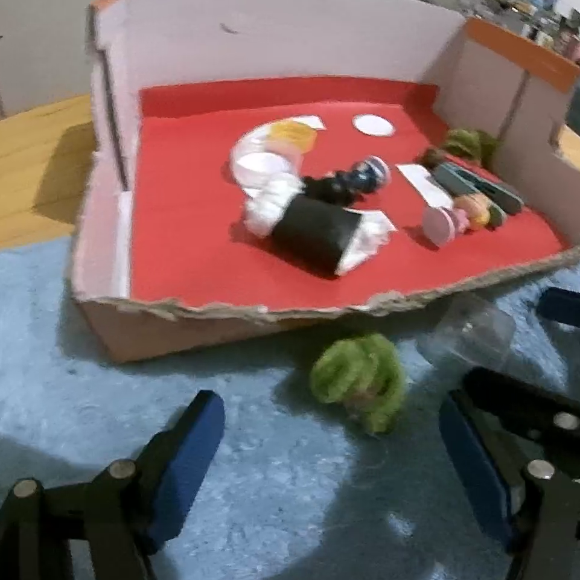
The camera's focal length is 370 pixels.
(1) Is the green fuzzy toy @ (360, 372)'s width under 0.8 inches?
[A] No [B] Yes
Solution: A
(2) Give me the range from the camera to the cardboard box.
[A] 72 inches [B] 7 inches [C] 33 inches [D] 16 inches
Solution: B
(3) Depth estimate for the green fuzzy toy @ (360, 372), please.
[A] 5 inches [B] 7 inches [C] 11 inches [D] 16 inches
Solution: A
